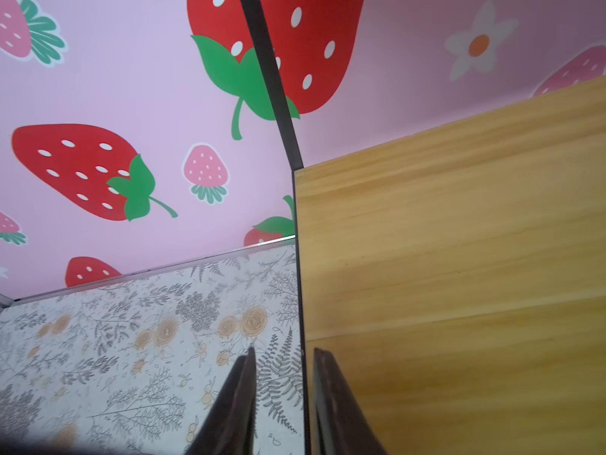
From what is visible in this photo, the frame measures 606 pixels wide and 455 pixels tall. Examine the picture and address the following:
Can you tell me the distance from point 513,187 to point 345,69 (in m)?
0.199

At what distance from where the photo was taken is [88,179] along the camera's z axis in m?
0.360

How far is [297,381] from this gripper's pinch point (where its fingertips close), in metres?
0.227

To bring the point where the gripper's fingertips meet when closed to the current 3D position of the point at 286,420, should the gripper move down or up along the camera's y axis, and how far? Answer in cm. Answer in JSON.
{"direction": "down", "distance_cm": 14.1}

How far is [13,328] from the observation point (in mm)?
481

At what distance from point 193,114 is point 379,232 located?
0.266m

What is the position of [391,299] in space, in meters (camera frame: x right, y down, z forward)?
(0.047, 0.036, 0.142)

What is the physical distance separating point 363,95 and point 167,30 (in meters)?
0.219

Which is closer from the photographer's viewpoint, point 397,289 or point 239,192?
point 397,289

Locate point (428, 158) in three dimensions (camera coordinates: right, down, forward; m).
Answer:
(0.092, -0.048, 0.197)

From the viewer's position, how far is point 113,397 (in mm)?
335

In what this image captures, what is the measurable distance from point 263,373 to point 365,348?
0.221 m

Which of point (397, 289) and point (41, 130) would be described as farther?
point (41, 130)

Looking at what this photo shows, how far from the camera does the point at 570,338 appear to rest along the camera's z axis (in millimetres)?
116

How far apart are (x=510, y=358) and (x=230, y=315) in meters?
0.326

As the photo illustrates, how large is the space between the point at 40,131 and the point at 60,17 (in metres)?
0.150

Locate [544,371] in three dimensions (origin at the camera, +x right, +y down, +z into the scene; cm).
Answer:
(9.6, 5.4, 11.2)

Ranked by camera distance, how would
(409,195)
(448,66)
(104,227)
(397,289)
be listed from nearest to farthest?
(397,289) < (409,195) < (448,66) < (104,227)

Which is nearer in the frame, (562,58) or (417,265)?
(417,265)

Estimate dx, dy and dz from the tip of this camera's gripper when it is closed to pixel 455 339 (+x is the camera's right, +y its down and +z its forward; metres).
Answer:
(0.077, -0.001, 0.029)

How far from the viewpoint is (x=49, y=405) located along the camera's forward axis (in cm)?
35.1

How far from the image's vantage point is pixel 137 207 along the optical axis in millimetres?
401

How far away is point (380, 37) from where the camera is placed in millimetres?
262

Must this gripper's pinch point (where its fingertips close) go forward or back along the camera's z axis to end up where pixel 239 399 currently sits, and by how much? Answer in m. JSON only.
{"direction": "back", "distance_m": 0.026}

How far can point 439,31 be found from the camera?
0.858 feet

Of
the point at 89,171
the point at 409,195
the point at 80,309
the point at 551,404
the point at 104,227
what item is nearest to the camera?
the point at 551,404

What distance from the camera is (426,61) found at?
0.917ft
